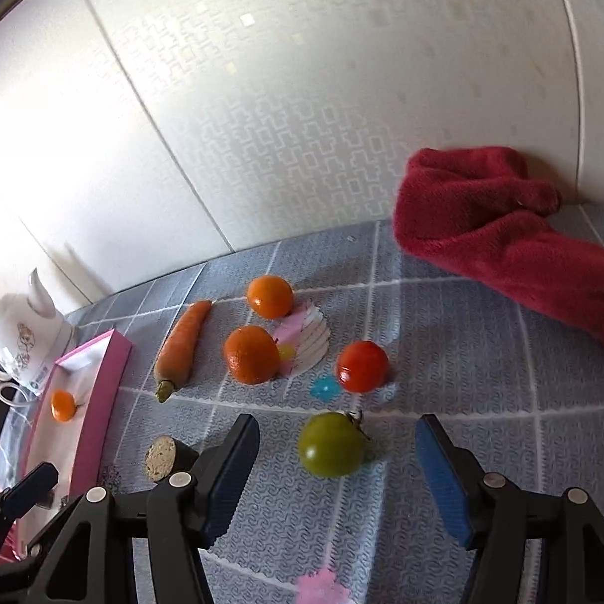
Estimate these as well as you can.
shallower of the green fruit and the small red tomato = The green fruit.
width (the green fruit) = 3.3 cm.
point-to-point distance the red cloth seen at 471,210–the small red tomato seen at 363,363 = 11.3 cm.
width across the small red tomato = 2.9 cm.
